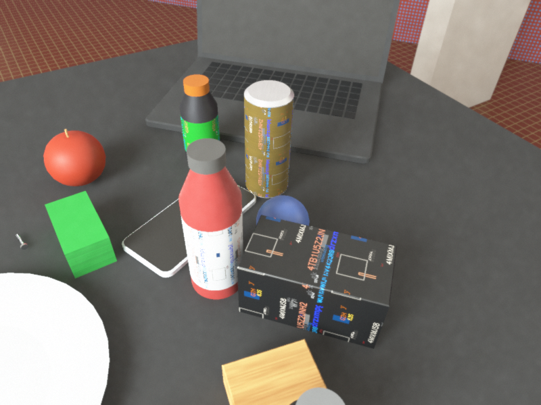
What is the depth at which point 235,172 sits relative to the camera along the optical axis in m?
0.58

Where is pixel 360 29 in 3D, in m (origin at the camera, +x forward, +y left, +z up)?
(0.705, -0.142, 0.275)

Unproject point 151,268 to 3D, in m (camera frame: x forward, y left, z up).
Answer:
(0.456, 0.122, -0.068)

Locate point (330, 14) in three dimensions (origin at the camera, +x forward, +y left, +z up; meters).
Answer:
(0.704, -0.095, 0.299)

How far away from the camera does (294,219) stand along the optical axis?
1.474ft

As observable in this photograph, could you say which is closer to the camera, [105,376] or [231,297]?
[105,376]

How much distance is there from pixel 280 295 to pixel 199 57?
545 mm

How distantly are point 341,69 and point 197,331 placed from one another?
0.51m

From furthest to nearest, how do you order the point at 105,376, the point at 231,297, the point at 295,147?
the point at 295,147 > the point at 231,297 > the point at 105,376

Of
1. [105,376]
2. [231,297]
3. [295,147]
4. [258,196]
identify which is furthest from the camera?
[295,147]

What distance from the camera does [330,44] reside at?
728 mm

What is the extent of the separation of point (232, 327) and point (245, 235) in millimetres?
117

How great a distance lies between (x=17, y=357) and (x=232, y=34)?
0.58 meters

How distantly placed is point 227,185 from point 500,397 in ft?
0.94

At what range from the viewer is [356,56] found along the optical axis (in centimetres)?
72.8

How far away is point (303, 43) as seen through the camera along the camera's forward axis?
737mm

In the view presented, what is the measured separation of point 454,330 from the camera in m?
0.42

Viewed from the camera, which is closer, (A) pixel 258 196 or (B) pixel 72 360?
(B) pixel 72 360

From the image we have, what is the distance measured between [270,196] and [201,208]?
19.0 cm

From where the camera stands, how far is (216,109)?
1.802ft

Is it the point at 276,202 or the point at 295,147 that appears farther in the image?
the point at 295,147

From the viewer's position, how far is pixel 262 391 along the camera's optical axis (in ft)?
1.11

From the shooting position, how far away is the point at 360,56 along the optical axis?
726mm
